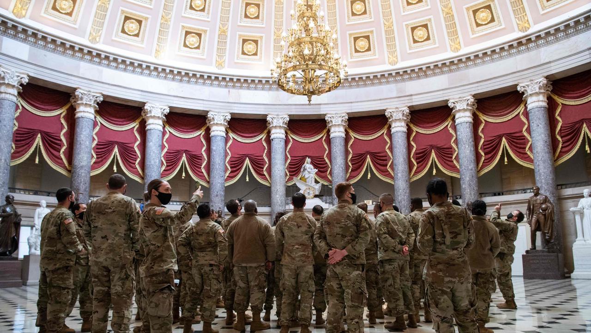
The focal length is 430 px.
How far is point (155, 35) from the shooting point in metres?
17.5

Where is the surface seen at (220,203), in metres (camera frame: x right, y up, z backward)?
(-2.93, -1.43, -16.89)

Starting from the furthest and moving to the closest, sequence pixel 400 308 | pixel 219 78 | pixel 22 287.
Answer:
1. pixel 219 78
2. pixel 22 287
3. pixel 400 308

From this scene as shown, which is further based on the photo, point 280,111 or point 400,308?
point 280,111

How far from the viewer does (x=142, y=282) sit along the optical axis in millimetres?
4434

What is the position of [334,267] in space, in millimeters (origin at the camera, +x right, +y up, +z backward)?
(436, -1137, -4895)

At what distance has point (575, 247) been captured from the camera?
1270 centimetres

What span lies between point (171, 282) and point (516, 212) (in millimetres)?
5893

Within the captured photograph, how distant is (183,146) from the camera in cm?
1772

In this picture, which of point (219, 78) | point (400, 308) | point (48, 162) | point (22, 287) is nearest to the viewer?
point (400, 308)

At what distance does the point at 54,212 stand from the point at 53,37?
38.5 ft

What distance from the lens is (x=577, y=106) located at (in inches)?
575

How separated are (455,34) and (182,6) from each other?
1111 centimetres

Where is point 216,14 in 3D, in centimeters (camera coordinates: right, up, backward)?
(-333, 640, -1820)

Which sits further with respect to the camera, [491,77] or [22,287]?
[491,77]

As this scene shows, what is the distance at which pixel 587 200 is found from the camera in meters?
12.9

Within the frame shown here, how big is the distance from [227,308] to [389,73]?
13818 millimetres

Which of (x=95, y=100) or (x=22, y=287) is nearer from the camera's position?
(x=22, y=287)

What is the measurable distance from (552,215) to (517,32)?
270 inches

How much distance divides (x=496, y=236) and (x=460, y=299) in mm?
1761

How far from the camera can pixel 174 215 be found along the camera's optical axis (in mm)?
4434

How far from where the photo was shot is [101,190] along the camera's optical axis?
744 inches

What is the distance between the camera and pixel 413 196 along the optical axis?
20281 mm
